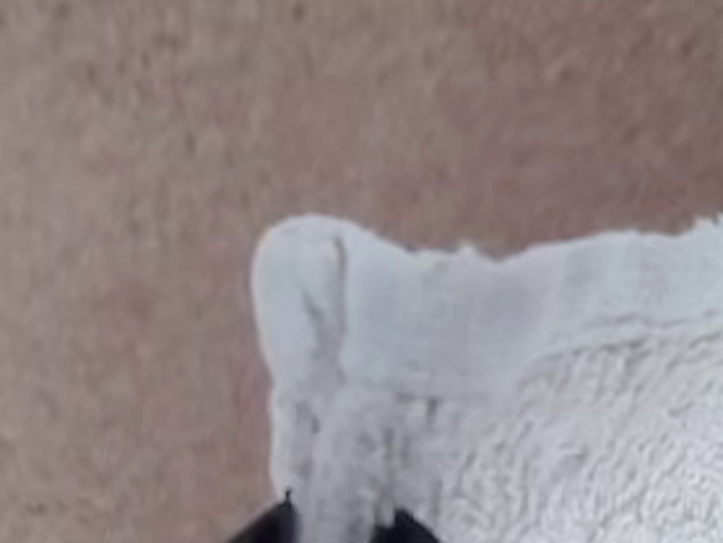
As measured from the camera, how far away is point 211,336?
16.4cm

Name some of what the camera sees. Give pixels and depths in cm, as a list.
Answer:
- towel (612, 424): 14.5 cm

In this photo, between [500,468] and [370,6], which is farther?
[370,6]

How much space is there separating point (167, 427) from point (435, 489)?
3.7 cm

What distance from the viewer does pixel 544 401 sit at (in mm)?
145

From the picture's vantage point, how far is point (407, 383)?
14.2cm

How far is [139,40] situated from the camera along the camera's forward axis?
6.44 inches

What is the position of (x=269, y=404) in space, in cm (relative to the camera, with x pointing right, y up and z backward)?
(-1.1, -1.5, -16.4)

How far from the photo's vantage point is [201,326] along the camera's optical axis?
6.47 inches

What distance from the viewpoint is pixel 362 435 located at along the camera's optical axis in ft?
0.46

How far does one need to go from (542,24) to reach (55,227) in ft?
0.20

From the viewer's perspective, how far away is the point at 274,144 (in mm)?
165

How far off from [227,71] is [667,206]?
5.4 cm

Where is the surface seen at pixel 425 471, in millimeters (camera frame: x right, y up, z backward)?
(6, -20, -143)

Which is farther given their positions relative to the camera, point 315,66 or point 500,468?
point 315,66

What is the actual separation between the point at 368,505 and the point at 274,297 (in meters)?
0.03

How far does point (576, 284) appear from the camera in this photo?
14.7 centimetres

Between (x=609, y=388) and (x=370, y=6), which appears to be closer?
(x=609, y=388)
